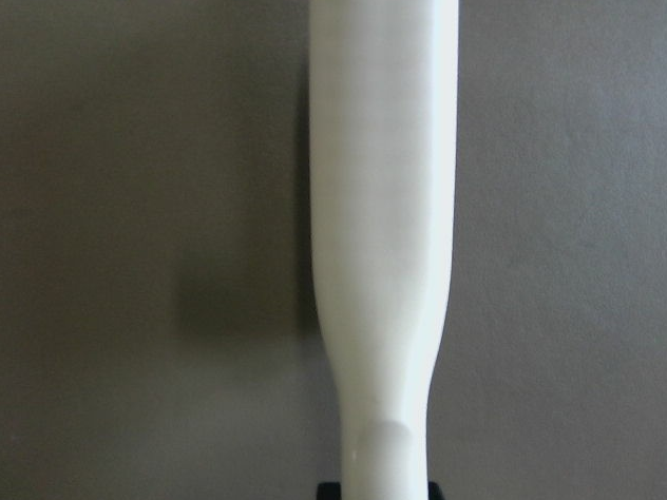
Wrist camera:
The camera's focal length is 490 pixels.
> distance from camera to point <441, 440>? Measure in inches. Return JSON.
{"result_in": 7.9}
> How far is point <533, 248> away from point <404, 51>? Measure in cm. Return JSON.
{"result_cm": 10.6}
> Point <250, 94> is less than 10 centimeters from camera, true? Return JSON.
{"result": false}
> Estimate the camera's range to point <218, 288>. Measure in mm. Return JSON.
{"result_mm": 197}
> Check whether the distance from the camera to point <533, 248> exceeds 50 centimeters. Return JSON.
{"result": false}
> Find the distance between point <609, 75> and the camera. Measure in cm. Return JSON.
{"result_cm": 19.5}
